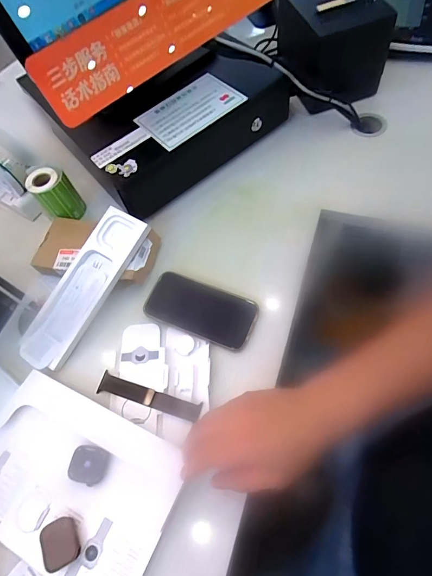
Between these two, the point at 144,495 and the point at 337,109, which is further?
the point at 337,109

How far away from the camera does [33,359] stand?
1.479 ft

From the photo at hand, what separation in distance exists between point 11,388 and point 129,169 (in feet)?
1.032

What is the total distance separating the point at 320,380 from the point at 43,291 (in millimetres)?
398

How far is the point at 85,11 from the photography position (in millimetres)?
378

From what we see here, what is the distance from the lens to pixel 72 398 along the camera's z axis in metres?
0.417

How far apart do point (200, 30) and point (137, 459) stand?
1.911 feet

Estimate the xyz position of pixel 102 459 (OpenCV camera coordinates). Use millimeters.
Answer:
(-123, 186, 385)

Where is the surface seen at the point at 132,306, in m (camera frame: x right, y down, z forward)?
(-0.113, 0.025, 0.482)

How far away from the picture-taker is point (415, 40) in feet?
2.012

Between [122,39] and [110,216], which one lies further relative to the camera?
[110,216]

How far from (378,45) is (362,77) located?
0.102 metres

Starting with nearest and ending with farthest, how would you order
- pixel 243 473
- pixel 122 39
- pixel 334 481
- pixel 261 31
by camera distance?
pixel 243 473 < pixel 122 39 < pixel 334 481 < pixel 261 31

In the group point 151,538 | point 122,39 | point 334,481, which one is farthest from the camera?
point 334,481

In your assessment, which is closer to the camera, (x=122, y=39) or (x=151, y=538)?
(x=151, y=538)

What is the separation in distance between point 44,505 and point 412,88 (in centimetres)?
80.5

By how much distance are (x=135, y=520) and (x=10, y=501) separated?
0.141 m

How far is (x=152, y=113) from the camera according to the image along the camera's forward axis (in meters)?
0.513

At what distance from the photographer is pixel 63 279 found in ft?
1.600

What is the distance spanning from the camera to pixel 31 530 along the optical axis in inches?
14.38

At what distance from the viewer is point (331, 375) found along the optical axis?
1.123 ft

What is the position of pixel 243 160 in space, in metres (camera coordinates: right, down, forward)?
(0.045, -0.205, 0.571)

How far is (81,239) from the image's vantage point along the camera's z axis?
522mm
